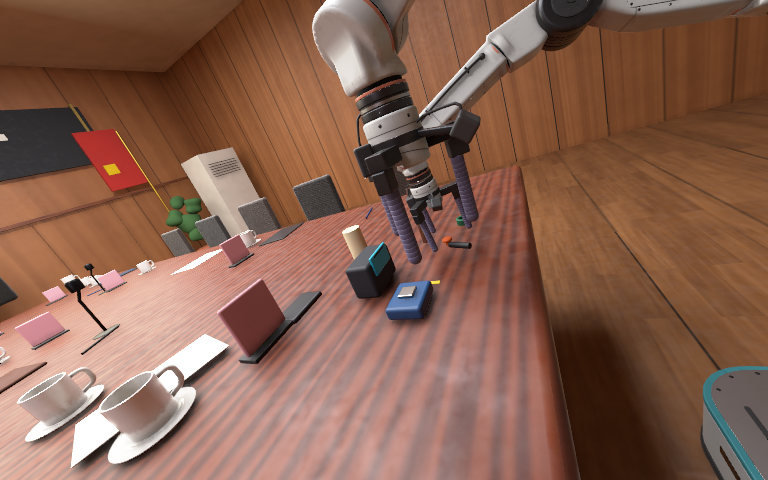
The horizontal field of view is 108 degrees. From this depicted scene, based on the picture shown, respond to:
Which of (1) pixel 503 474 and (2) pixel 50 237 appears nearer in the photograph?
(1) pixel 503 474

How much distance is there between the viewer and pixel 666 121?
3.642m

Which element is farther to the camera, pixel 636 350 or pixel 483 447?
pixel 636 350

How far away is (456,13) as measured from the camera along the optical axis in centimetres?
395.4

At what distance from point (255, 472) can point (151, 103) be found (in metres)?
8.012

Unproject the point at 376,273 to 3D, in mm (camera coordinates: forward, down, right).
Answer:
(666, 80, -18)

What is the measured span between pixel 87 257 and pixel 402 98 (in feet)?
21.963

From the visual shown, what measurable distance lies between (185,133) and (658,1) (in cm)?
809.7

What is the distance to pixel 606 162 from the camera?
3098mm

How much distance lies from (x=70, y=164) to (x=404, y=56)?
5807 millimetres

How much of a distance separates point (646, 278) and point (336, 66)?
185.0 centimetres

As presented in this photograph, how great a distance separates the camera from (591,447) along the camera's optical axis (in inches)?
35.57

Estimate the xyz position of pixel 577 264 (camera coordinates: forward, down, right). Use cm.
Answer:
(173.3, 15.2, 120.3)

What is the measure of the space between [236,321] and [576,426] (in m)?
1.156

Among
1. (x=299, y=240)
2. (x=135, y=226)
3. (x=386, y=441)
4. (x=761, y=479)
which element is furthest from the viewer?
(x=135, y=226)

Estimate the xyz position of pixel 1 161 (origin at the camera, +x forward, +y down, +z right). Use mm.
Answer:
(4041, -1138, -5547)

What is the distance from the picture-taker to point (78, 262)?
460.4 centimetres

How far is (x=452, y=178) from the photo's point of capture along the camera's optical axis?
16.462ft

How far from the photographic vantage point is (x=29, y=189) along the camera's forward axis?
4280 millimetres

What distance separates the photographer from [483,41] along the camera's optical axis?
3.986 metres

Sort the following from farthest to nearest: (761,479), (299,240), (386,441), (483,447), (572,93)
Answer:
(572,93) > (299,240) > (761,479) > (386,441) > (483,447)

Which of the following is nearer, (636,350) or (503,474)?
(503,474)

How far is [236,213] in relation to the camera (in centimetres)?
585.9
